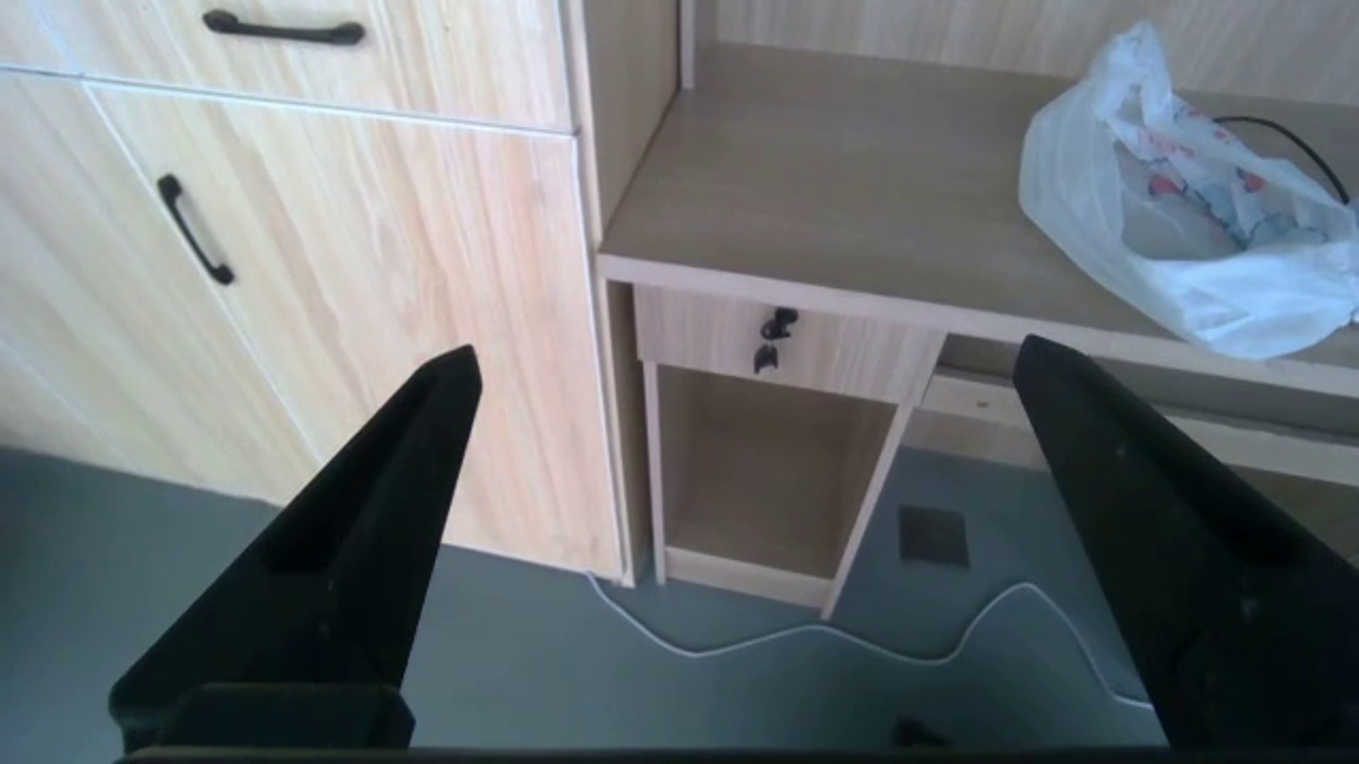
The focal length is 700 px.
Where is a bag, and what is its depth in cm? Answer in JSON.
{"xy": [1196, 223], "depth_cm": 61.3}
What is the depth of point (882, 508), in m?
1.126
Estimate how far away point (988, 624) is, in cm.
101.3
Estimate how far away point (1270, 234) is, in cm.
57.3
